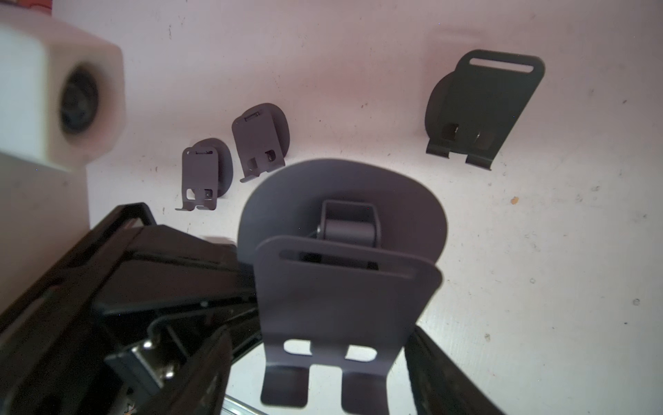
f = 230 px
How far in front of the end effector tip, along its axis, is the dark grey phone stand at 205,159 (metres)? About 0.255 m
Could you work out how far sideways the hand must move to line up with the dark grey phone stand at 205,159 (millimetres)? 163 mm to the left
